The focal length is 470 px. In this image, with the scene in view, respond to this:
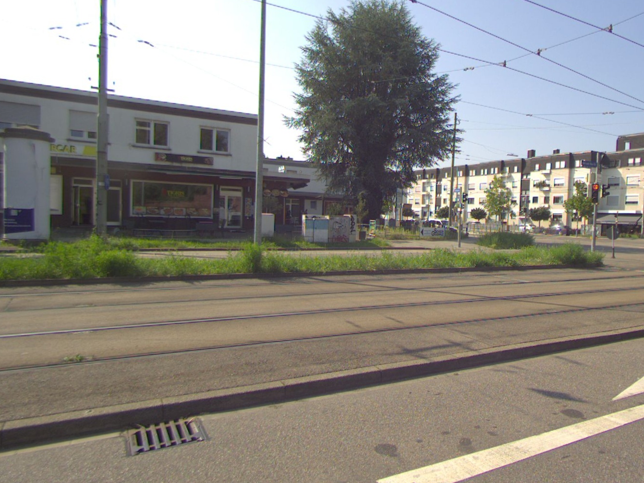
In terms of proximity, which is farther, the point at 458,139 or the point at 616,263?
the point at 458,139

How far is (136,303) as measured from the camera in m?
7.72

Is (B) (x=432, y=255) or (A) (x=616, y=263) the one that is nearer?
(B) (x=432, y=255)

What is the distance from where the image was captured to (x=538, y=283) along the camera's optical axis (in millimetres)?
10800

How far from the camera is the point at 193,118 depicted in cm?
2726

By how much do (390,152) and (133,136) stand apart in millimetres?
19299

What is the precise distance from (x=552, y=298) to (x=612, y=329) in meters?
2.57

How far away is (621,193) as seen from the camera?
66.7m

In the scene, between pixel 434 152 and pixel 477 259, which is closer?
pixel 477 259

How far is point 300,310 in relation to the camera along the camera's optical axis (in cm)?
742

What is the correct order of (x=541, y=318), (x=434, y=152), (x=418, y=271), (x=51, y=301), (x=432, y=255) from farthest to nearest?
1. (x=434, y=152)
2. (x=432, y=255)
3. (x=418, y=271)
4. (x=51, y=301)
5. (x=541, y=318)

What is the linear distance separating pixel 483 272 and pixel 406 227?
19.9 metres

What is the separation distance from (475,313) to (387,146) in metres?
31.8

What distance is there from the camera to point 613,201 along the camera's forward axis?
68233 millimetres

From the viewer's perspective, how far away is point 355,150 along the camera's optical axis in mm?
39935

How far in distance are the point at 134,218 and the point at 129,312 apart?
22.7 m

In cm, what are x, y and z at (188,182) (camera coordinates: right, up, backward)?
(-917, 394, -3405)

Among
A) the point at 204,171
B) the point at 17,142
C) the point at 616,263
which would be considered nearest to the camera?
the point at 616,263

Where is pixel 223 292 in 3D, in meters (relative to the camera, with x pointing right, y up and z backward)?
(-1.78, -0.89, -8.92)

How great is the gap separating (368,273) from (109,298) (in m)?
5.92

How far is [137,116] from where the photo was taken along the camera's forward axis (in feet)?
86.3

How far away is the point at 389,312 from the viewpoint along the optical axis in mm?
7349

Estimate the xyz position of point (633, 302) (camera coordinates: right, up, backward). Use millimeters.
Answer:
(6027, -1145, -8550)
